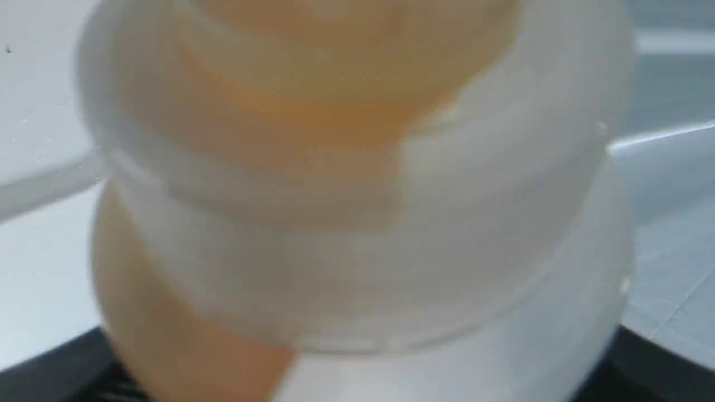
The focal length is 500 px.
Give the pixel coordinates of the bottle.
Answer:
(357, 223)

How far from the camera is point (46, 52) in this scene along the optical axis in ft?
0.812

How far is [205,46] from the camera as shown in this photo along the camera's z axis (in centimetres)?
32.6
